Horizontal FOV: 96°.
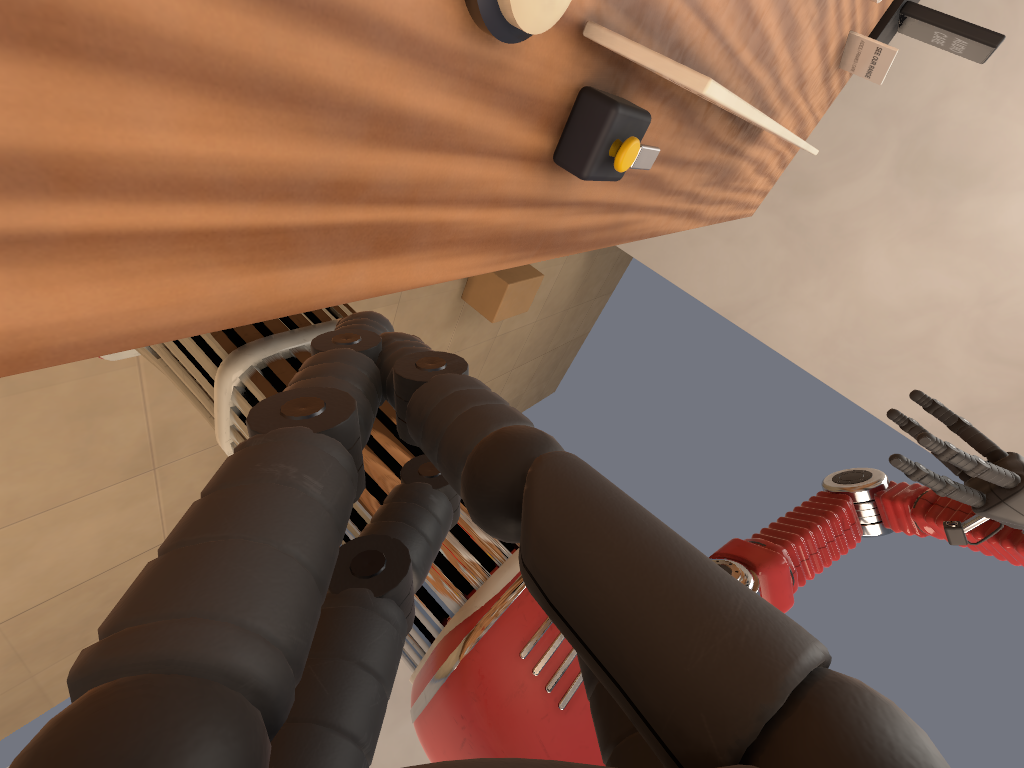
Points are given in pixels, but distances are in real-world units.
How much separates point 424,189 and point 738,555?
679mm

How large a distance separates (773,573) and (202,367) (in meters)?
0.867

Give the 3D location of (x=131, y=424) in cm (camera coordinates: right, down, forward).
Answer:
(-109.3, 11.6, 133.2)

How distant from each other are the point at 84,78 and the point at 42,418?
1.356 metres

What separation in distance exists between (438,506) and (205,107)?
26.2 centimetres

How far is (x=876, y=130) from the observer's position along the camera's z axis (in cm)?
204.9

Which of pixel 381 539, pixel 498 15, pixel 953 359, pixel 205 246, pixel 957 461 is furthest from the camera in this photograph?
pixel 953 359

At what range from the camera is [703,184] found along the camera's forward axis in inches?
40.37

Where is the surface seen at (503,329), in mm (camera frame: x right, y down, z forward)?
(-52, -336, 2858)

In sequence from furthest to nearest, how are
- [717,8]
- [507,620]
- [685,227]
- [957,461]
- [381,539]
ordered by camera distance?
1. [685,227]
2. [717,8]
3. [957,461]
4. [507,620]
5. [381,539]

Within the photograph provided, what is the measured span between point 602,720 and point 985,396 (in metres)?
2.954

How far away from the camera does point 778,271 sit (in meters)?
2.436

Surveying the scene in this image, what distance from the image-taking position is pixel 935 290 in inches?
82.65

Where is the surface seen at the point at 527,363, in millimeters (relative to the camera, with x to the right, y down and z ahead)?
(121, -159, 3608)

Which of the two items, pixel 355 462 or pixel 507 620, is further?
pixel 507 620

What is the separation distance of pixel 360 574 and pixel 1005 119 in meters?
2.834

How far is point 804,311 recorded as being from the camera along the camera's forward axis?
2424mm

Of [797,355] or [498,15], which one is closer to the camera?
[498,15]

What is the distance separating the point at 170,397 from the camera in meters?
1.373

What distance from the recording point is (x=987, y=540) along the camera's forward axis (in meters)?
0.608

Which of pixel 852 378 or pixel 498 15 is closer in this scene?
pixel 498 15

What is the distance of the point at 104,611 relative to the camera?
1.757 meters

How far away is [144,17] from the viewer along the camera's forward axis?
207 millimetres
